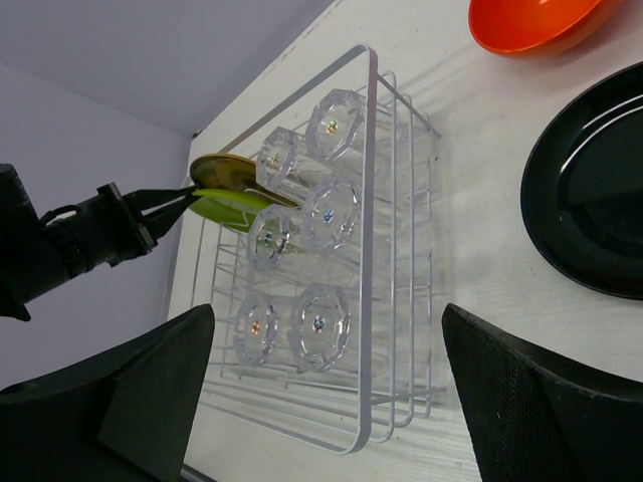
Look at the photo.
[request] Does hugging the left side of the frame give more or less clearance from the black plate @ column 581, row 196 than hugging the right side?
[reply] more
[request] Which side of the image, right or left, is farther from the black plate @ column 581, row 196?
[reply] left
